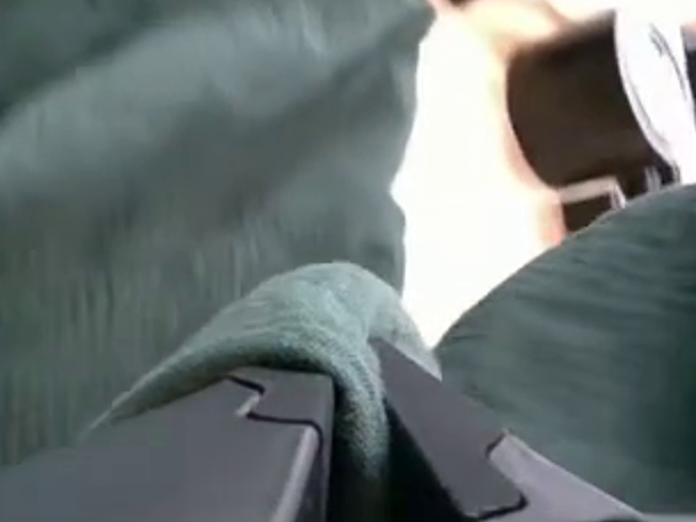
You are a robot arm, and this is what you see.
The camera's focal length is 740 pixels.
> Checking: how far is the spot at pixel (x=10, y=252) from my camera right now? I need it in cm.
21.9cm.
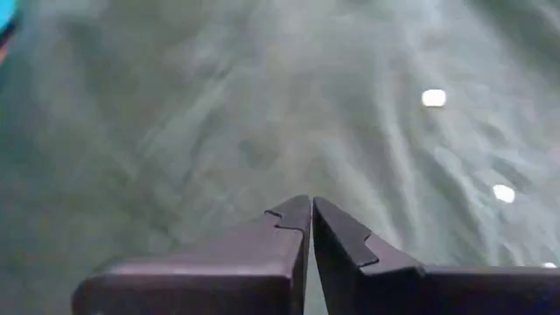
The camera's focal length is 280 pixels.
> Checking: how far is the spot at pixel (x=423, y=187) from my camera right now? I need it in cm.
18.9cm.
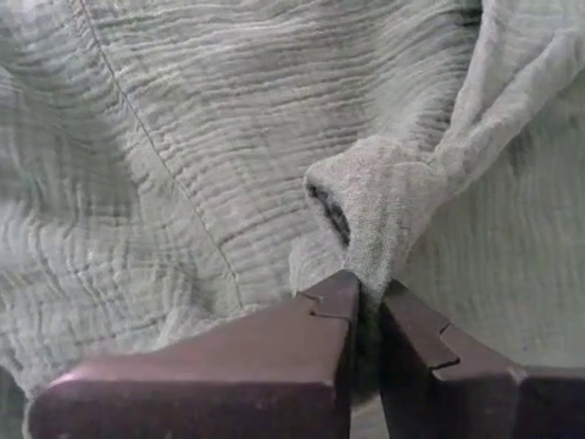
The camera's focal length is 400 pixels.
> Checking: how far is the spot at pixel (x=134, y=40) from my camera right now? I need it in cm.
19.2cm.
